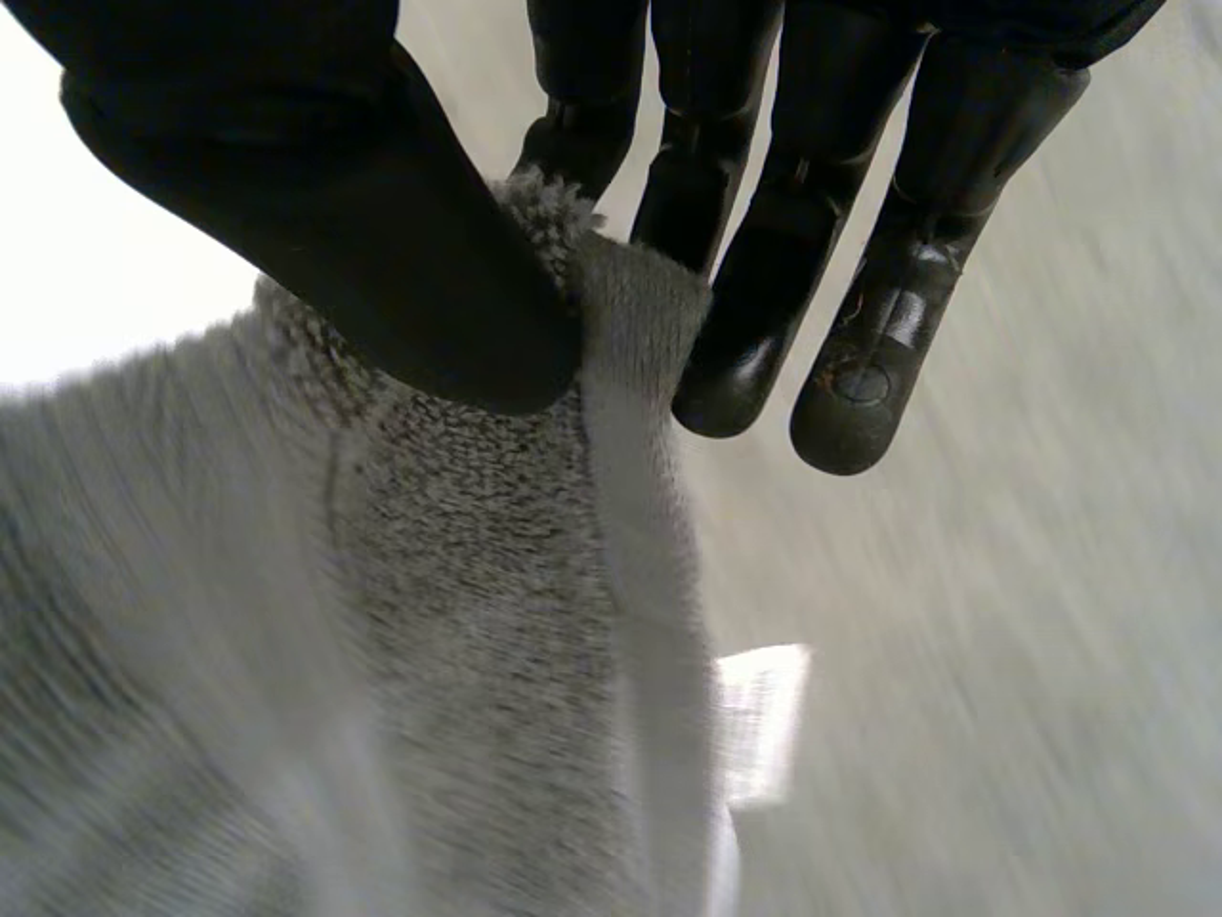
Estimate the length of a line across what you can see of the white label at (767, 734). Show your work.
Real size ≈ 13.5 cm
Endpoints: (762, 647), (771, 804)
Apparent size = sqrt((771 - 762)^2 + (804 - 647)^2) = 157 px
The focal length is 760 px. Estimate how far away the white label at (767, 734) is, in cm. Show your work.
Depth = focal length * real size / apparent size = 760 * 13.5 / 157 = 65.4 cm
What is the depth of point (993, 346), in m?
0.53
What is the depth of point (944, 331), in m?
0.54
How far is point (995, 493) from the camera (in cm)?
54.7
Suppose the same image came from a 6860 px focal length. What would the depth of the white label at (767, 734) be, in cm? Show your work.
Depth = focal length * real size / apparent size = 6860 * 13.5 / 157 = 589.9 cm
